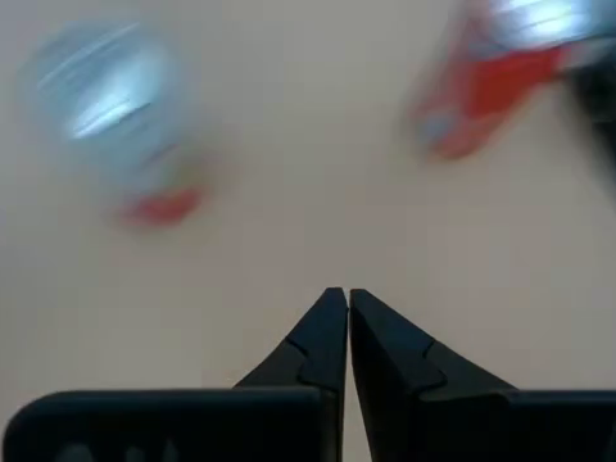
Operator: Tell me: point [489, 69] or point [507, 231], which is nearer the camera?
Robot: point [489, 69]
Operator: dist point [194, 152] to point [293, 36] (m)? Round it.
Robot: 0.13 meters
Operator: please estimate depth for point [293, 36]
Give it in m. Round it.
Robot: 0.34 meters
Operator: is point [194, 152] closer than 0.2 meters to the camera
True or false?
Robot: false
